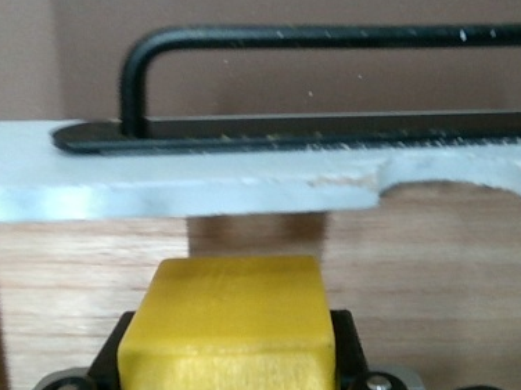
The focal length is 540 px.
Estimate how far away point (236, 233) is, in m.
0.19
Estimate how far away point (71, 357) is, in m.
0.20
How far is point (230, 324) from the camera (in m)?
0.13
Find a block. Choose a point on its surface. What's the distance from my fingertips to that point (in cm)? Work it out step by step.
Where the fingertips would meet: pixel (236, 335), depth ≈ 16.4 cm
Block: pixel (227, 367), depth ≈ 11.9 cm
Forward = object depth - fingertip depth = 11.9 - 16.4 = -4.5 cm
Right of the fingertips ≈ 0.1 cm
Down from the fingertips ≈ -0.9 cm
Distance = √(forward² + right² + down²) = √((-4.5)² + 0.1² + (-0.9)²) = 4.6 cm
